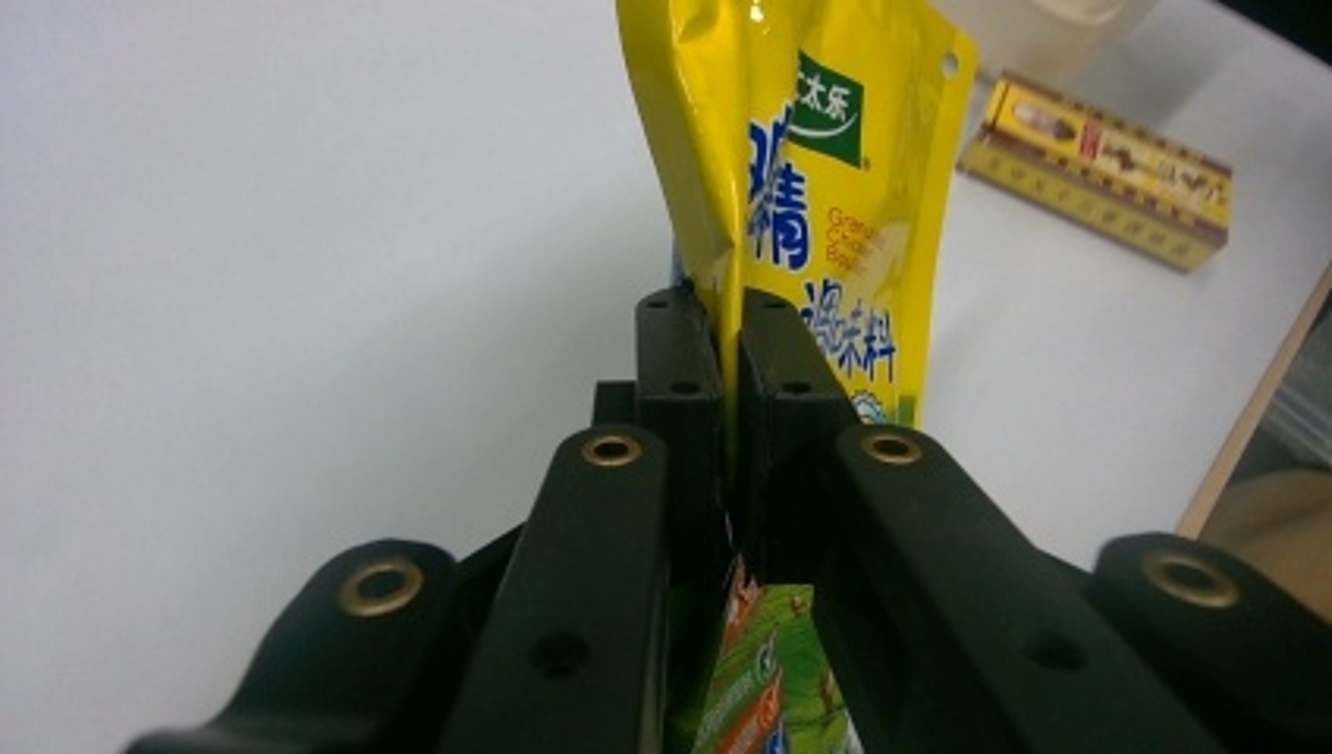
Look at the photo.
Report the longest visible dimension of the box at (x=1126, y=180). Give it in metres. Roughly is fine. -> 0.12 m.
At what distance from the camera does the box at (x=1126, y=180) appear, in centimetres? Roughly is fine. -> 32 cm from the camera.
